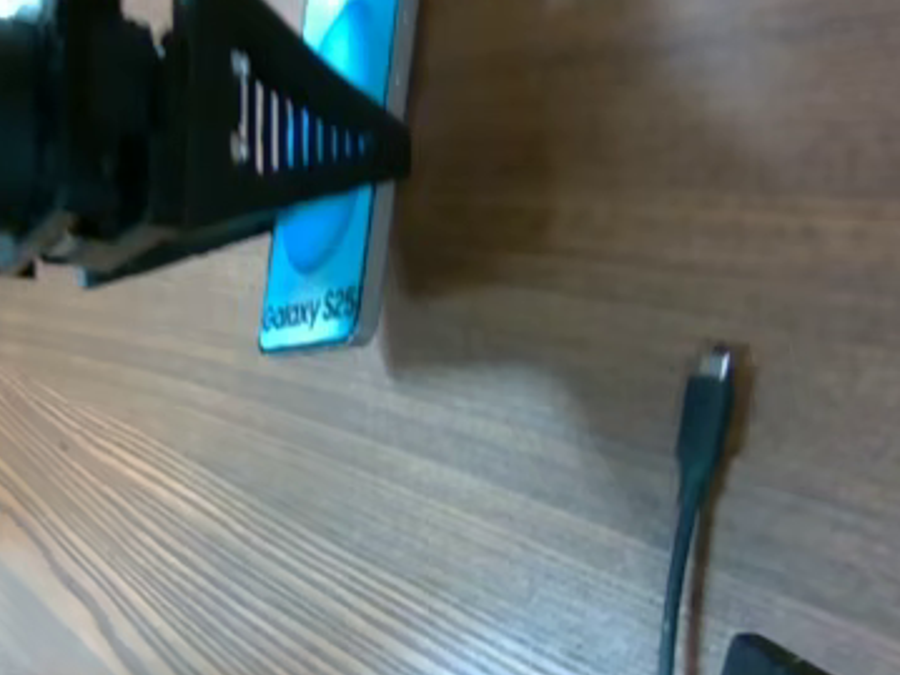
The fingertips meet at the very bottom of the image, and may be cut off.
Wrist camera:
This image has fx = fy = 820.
**Question:** What distance is the phone at (329,239) from the robot's fingertips in inches?
**Answer:** Something like 7.2 in.

